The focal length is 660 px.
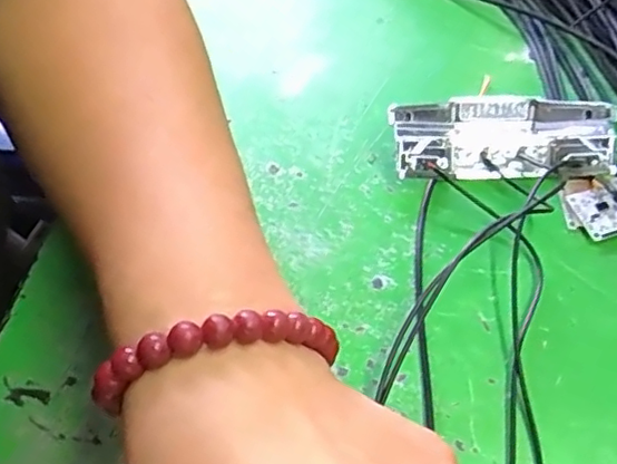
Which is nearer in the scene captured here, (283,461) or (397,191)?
(283,461)

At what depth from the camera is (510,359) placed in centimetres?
23.7

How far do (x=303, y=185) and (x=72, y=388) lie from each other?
12.5cm

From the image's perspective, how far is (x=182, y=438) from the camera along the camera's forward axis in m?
0.149

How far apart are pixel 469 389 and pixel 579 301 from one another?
61 millimetres

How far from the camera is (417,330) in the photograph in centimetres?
24.4

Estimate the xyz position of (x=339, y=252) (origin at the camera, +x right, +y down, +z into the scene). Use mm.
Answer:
(13, 9, 272)

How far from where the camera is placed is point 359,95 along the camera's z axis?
33.5 cm

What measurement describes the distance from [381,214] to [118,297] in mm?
139

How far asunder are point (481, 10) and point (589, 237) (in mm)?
161

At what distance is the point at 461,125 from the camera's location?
0.982ft

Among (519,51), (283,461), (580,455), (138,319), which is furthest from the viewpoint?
(519,51)

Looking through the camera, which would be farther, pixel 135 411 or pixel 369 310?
pixel 369 310

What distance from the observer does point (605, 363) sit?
0.777ft

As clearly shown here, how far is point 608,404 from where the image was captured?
0.228m

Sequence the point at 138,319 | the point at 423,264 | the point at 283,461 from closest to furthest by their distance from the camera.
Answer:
the point at 283,461
the point at 138,319
the point at 423,264

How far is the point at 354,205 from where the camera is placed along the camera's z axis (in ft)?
0.944

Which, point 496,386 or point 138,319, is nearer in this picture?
point 138,319

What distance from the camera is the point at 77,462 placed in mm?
226

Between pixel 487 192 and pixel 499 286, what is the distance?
0.047m

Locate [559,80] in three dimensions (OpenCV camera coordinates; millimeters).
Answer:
(129, -78, 335)

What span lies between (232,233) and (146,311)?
3.7 centimetres

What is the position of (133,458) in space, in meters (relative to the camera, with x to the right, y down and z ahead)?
(-0.040, 0.052, 0.154)
